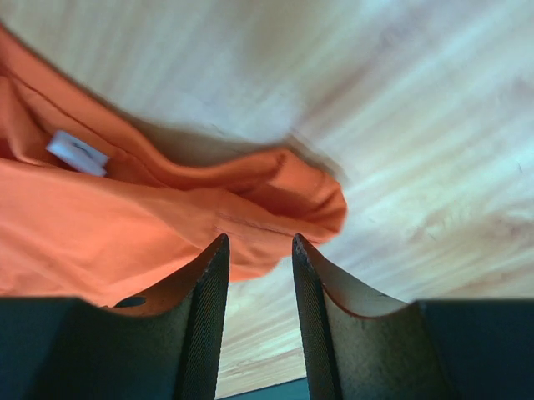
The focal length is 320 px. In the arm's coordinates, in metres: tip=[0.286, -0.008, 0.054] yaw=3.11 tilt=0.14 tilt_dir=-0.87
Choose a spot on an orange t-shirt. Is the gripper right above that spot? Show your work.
Orange t-shirt: at (275, 192)
Spot straight below the gripper: (264, 213)
Offset right in the image: about 0.004 m
Offset up in the image: about 0.004 m
Image right, in the arm's axes = (cos(yaw), sin(yaw)) = (cos(3.11), sin(3.11)) = (-1.000, 0.032)
Image up, in the arm's axes = (-sin(yaw), cos(yaw)) = (-0.032, -1.000)
Move = offset right * image right + offset up * image up = 0.004 * (-1.000, 0.032) + 0.004 * (-0.032, -1.000) = (-0.004, -0.004) m
Target = tip + move = (0.286, -0.008) + (-0.004, -0.004) = (0.282, -0.012) m
Length of the move = sqrt((-0.004)^2 + (-0.004)^2) = 0.006 m
Lined up (within 0.02 m)? 0.006 < 0.02, so yes
